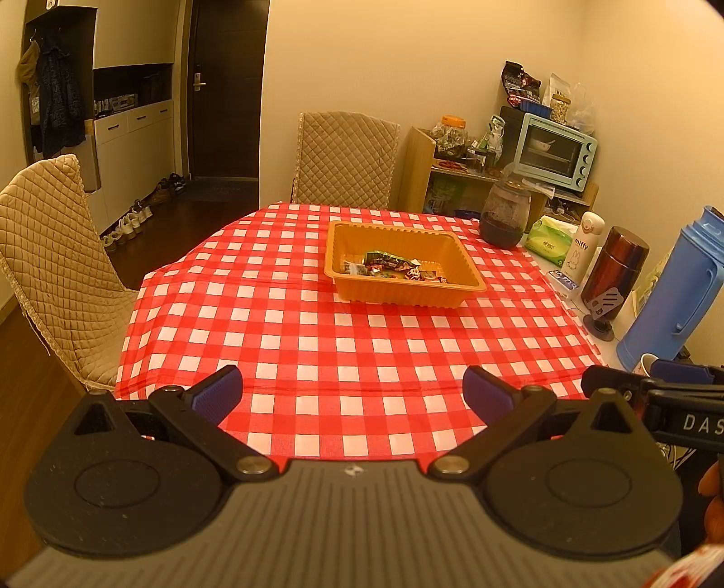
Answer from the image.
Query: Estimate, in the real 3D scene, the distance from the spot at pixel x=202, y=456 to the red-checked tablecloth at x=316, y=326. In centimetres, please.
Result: 47.1
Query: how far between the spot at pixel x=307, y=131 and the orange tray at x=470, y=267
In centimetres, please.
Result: 103.9
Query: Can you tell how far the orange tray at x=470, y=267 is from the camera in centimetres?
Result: 61.3
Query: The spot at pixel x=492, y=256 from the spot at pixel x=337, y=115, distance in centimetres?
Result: 93.7
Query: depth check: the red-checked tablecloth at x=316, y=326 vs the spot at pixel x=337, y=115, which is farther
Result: spot at pixel x=337, y=115
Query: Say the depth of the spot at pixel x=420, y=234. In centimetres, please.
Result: 71.6
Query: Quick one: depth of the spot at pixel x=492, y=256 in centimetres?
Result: 80.9
